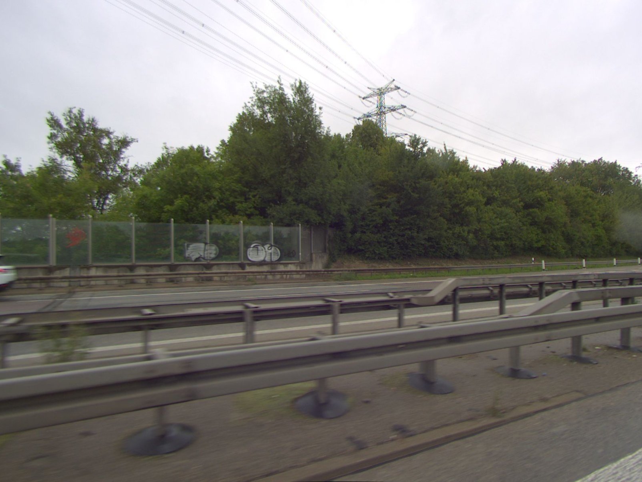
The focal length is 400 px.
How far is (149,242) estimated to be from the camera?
2886 cm

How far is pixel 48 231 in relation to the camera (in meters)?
24.3

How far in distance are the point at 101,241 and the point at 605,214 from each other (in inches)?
2764

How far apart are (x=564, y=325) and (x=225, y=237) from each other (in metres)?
24.7

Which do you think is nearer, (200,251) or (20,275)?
(20,275)

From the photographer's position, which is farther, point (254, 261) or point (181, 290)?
point (254, 261)

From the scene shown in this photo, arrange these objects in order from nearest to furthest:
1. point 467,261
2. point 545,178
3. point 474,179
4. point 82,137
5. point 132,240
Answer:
point 132,240 < point 467,261 < point 82,137 < point 474,179 < point 545,178

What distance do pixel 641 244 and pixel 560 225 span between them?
106 feet

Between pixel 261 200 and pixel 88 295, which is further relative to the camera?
pixel 261 200

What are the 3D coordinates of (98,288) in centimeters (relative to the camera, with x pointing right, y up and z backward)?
(-1087, -221, -1992)

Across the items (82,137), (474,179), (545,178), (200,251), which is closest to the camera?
(200,251)

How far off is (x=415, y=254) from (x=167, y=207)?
2152 centimetres

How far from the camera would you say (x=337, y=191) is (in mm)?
29559

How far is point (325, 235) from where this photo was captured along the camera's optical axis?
3204 centimetres

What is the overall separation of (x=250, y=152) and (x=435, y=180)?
64.6ft

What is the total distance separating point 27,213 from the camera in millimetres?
22534

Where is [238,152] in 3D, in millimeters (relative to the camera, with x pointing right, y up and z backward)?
(-5918, 6125, -28777)

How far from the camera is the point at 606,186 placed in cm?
7442

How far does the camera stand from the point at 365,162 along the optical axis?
118 feet

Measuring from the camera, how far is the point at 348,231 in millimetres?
32242

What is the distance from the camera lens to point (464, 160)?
47.6 metres

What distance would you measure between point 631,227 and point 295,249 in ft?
217

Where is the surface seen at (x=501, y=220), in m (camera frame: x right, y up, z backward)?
(19.80, 2.13, -42.28)
